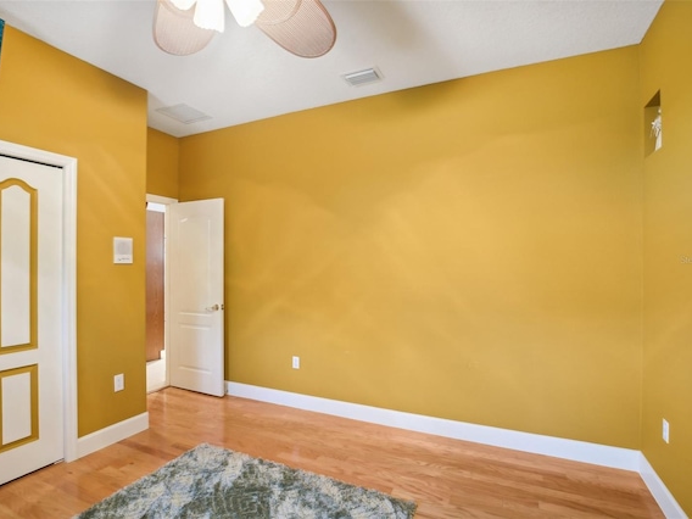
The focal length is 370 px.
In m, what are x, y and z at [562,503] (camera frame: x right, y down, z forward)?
(1.24, 1.41, 2.15)

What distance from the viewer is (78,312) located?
2.57m

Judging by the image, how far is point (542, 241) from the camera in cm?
272

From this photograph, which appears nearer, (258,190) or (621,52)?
(621,52)

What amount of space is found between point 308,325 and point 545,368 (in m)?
1.99

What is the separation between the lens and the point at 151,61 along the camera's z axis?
104 inches

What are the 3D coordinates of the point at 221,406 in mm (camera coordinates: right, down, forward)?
(-1232, 1442, 3549)

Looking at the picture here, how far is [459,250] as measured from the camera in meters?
2.94

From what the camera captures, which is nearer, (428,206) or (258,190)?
(428,206)

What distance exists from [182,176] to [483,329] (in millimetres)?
3590

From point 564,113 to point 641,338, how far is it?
1.62 m

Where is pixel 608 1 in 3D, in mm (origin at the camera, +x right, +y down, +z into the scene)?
(1470, -1447, 2103)

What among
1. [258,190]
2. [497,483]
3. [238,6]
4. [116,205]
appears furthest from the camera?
[258,190]

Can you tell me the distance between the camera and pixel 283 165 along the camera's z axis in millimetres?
3638

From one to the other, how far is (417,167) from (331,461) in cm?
236

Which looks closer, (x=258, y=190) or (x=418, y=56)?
(x=418, y=56)

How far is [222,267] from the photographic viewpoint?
3.78 meters

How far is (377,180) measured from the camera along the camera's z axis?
323 cm

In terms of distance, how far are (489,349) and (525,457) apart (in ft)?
2.53

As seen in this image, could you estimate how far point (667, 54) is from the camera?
2.09m

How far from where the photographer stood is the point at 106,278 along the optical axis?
2.77m

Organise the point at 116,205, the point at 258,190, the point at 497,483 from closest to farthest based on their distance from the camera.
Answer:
the point at 497,483, the point at 116,205, the point at 258,190

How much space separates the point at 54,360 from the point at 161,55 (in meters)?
2.26
